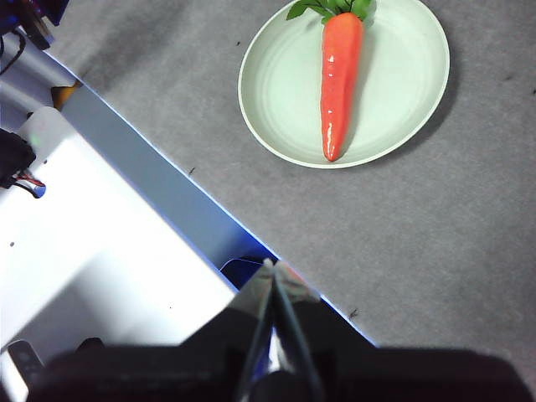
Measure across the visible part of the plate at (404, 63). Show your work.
Actual span ≈ 19.5 cm
Opposite edges: (238, 88), (446, 80)
Span in pixels = sqrt((446 - 238)^2 + (88 - 80)^2) = 208 px
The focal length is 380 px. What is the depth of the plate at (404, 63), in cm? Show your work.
Depth = focal length * actual span / span in pixels = 380 * 19.5 / 208 = 35.6 cm
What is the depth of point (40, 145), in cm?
51.2
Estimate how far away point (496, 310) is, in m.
0.291
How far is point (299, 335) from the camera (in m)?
0.085
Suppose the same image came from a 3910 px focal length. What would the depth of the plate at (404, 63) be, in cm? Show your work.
Depth = focal length * actual span / span in pixels = 3910 * 19.5 / 208 = 366.6 cm
